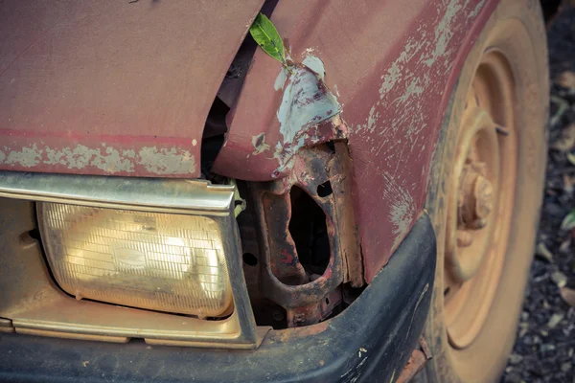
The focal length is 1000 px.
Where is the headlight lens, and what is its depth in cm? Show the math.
Pixel: (137, 258)
Edges: (41, 233), (229, 281)
Span in pixels = √((229 − 41)² + (281 − 233)²) = 194 px
Real span ≈ 20.4 cm
Distance from the camera = focal length × real span ÷ span in pixels = 1000 × 20.4 ÷ 194 = 105.2 cm
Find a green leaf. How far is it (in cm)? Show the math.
Pixel: (267, 37)
Edges: (256, 17), (286, 65)
Span in pixels = √((286 − 256)² + (65 − 17)²) = 57 px
Real span ≈ 5.8 cm
Distance from the camera = focal length × real span ÷ span in pixels = 1000 × 5.8 ÷ 57 = 101.8 cm
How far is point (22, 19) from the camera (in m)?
1.119
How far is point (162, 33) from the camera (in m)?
1.054
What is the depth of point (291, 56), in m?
1.019
